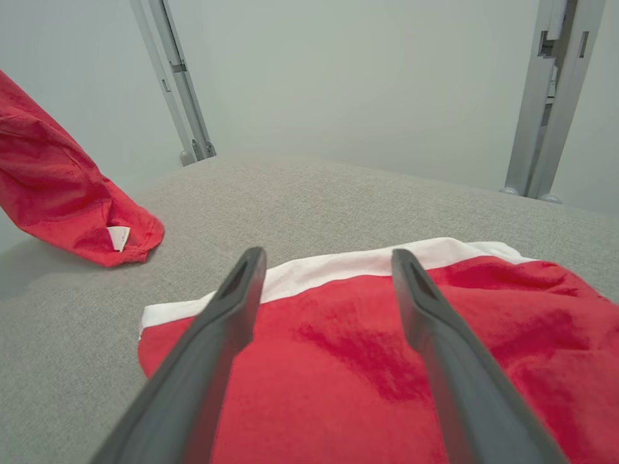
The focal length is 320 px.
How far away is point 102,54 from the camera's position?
0.80 meters

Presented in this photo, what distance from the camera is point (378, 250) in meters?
0.23

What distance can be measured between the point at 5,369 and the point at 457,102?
0.71 metres

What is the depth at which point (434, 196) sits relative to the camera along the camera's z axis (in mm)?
352

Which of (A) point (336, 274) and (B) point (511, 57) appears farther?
(B) point (511, 57)

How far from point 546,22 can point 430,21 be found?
180mm

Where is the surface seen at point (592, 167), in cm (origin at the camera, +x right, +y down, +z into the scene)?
(46.6, -10.6, 49.9)

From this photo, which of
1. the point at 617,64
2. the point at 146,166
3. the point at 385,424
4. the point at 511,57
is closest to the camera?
the point at 385,424

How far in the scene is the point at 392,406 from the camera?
16.0 centimetres

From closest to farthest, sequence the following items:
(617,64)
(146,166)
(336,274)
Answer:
(336,274) < (617,64) < (146,166)

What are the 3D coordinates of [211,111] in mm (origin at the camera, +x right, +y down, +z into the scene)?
(-324, -400, 1056)

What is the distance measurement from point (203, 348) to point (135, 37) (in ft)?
3.48

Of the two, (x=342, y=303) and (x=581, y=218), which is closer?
(x=342, y=303)

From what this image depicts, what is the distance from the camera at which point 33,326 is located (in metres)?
0.28

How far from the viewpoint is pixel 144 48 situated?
2.891ft

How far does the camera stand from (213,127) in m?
1.09

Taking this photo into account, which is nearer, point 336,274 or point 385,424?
point 385,424

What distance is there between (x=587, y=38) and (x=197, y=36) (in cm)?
91.8

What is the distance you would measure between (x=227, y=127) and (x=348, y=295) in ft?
3.20

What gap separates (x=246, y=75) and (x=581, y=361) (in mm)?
948

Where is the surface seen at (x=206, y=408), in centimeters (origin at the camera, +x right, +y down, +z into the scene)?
(-2.1, 3.6, 6.4)

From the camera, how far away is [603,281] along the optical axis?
0.21 metres

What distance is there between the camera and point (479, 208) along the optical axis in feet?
1.04
